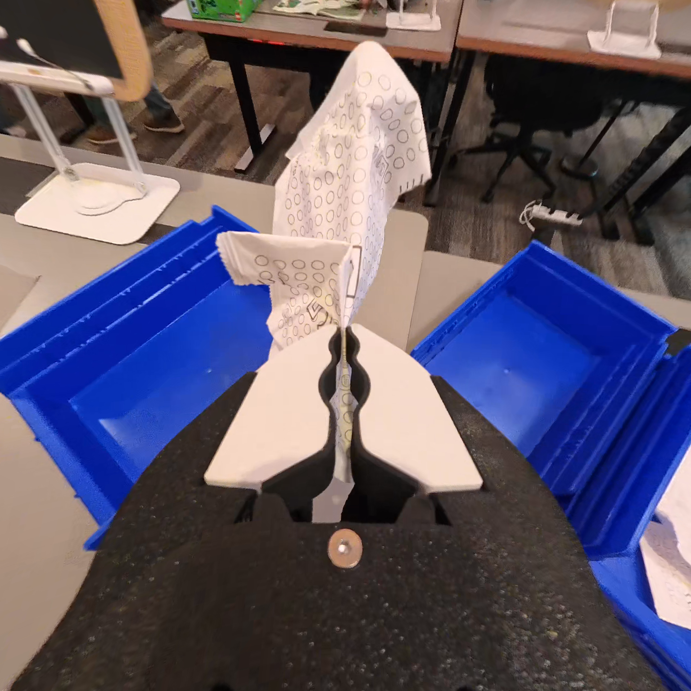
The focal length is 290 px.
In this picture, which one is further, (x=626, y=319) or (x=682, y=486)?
(x=626, y=319)

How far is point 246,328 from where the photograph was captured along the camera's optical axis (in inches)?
15.38

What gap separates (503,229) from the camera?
66.02 inches

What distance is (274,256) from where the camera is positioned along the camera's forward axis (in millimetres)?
140

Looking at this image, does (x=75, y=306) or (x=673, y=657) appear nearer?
(x=673, y=657)

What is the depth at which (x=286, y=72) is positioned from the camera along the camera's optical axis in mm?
2506

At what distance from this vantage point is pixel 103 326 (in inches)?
12.83

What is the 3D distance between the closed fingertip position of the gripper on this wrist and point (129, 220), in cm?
52.3

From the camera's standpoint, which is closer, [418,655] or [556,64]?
[418,655]

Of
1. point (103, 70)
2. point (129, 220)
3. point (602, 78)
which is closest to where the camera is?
point (103, 70)

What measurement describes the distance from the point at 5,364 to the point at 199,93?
3011mm

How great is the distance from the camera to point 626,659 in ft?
0.139

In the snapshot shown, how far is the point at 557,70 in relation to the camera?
114.0 centimetres

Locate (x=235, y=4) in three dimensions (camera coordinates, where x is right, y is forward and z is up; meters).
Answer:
(-0.431, 1.141, 1.344)

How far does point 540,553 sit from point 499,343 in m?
0.475

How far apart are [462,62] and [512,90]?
0.900ft

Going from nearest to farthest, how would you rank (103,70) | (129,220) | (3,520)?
(3,520) → (103,70) → (129,220)

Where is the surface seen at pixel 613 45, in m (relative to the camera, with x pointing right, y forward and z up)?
(0.938, 1.016, 1.051)

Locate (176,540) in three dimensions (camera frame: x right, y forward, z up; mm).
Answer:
(-31, 54, -36)

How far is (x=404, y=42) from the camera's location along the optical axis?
1.124 metres

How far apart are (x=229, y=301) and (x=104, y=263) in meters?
0.211

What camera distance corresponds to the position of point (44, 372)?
303mm

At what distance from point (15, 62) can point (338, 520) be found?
688mm

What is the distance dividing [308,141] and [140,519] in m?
0.166

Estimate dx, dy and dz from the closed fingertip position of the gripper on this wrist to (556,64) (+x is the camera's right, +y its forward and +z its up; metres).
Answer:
(0.824, 0.984, 1.086)

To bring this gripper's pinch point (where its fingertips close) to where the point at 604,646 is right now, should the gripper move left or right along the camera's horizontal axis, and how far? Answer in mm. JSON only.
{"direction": "right", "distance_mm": 39}

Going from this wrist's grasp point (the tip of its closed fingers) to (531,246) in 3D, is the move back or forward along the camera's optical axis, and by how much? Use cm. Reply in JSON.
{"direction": "forward", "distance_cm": 30.0}
